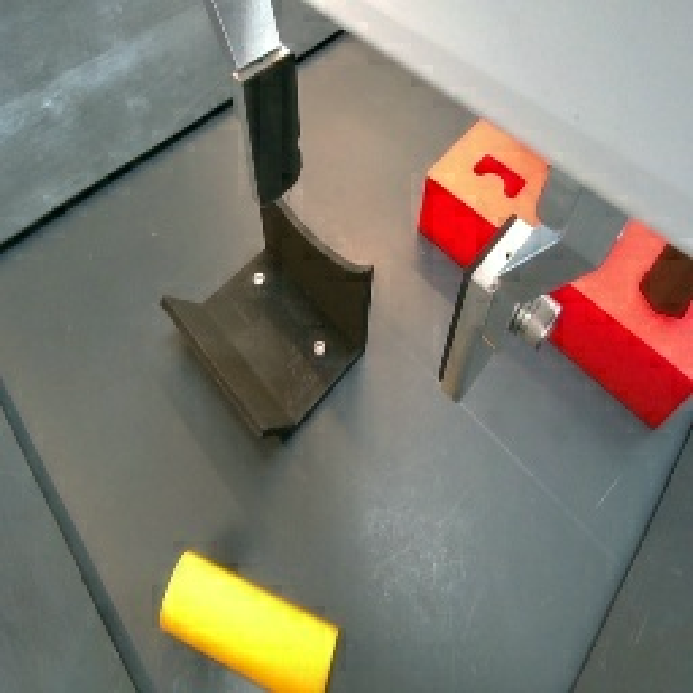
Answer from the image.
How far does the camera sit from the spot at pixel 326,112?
I'd estimate 48.5 cm.
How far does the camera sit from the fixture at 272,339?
I'd estimate 33.9 cm.
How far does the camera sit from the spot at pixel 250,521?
I'd estimate 28.4 cm.
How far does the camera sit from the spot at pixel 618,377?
I'd estimate 31.7 cm.
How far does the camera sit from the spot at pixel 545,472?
I'd estimate 30.1 cm.
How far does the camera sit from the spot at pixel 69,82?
I'd estimate 40.4 cm.
